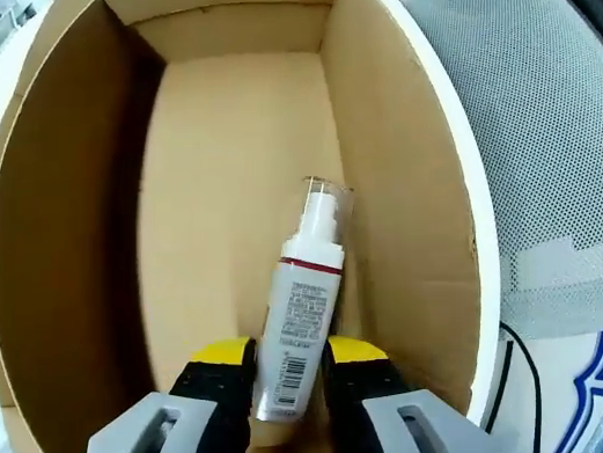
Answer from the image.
### Could you tell me whether the white pump bottle seen at column 299, row 326 would fit into a gap 0.6 in wide? Reply YES or NO.
NO

### What's the distance to the white pump bottle seen at column 299, row 326 from the camera position in inches?
roughly 3.8 in

